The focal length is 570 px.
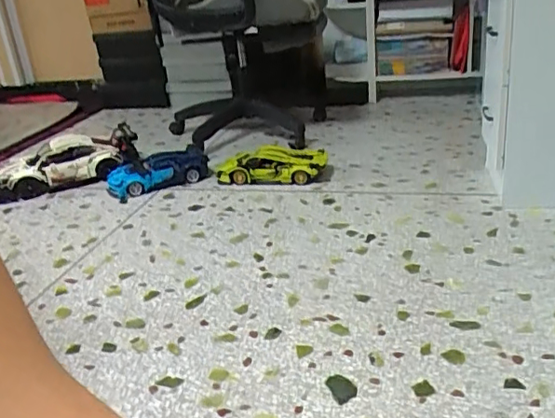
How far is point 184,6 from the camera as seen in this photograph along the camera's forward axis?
206.2 centimetres

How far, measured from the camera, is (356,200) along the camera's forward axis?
1.601 metres

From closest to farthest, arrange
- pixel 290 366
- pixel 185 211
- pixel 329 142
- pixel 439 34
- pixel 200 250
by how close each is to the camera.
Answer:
pixel 290 366 → pixel 200 250 → pixel 185 211 → pixel 329 142 → pixel 439 34

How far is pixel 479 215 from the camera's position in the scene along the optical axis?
1.427 m

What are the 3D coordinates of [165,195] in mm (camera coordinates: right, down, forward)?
(-361, -43, 1816)

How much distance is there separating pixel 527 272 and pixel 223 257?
0.686 meters

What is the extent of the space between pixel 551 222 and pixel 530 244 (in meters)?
0.120

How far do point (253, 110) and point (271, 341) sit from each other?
60.28 inches

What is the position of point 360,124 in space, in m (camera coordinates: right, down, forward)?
(0.343, -0.346, 2.323)

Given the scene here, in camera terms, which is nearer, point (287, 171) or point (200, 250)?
point (200, 250)

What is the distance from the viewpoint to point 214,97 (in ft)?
8.844

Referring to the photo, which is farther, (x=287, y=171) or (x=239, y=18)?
(x=239, y=18)

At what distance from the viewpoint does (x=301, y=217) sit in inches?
61.19

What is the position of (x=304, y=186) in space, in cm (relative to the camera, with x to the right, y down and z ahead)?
(8.4, -7.0, 173.7)

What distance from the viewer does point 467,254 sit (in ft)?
4.159

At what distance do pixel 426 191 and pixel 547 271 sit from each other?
1.596ft

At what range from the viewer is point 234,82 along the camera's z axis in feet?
9.291

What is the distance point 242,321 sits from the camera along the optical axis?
1118 millimetres

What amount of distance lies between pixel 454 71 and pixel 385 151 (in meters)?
0.764

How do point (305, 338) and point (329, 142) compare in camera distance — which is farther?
point (329, 142)

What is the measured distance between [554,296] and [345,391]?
1.558 feet

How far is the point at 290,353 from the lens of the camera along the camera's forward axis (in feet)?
3.321

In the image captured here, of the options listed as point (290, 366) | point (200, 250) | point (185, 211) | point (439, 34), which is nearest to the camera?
point (290, 366)
